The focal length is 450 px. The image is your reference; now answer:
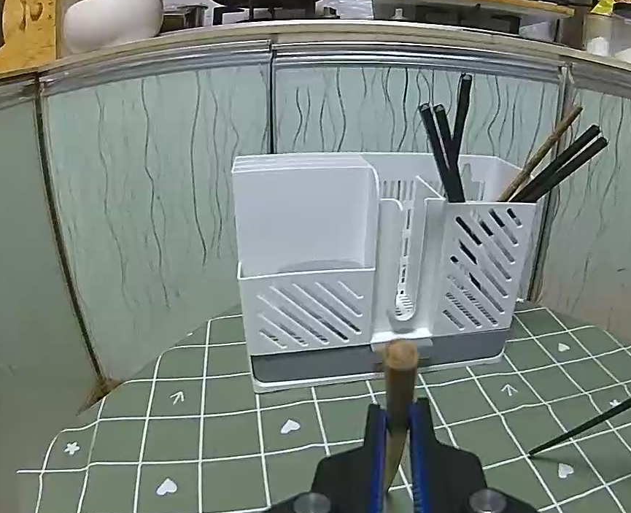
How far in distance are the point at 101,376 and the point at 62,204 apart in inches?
16.12

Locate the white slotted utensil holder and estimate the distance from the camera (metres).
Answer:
(380, 265), 0.347 metres

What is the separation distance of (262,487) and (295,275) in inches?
6.11

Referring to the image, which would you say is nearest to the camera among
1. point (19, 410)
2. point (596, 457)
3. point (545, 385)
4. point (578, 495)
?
point (578, 495)

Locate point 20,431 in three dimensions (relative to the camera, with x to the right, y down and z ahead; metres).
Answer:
(-0.548, 0.284, 0.637)

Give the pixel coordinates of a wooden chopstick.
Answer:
[398,371]

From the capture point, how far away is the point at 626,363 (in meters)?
0.375

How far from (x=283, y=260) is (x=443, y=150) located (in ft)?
0.481

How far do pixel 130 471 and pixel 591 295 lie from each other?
2.548ft

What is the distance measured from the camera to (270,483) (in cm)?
28.4

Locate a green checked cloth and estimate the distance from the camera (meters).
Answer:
[219,448], 0.316 meters

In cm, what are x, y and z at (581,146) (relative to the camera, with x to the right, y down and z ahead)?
(19.6, -9.0, 29.1)

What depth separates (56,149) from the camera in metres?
0.721

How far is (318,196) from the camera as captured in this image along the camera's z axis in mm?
333

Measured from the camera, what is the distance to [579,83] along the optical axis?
0.570 metres

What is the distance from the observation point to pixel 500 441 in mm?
304

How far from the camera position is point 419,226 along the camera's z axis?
1.095 ft

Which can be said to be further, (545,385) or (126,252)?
(126,252)

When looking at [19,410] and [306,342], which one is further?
[19,410]

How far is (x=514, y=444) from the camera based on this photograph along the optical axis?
300 millimetres
